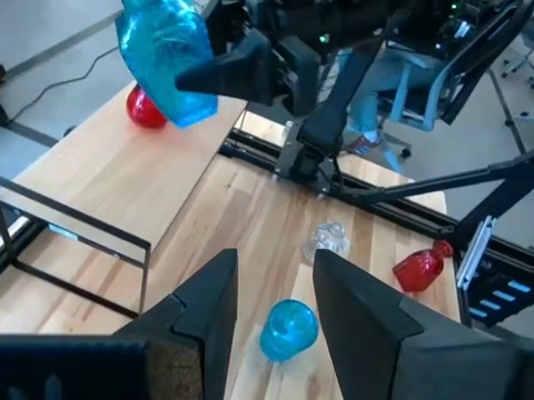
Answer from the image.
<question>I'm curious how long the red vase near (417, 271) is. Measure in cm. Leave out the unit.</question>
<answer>11.0</answer>
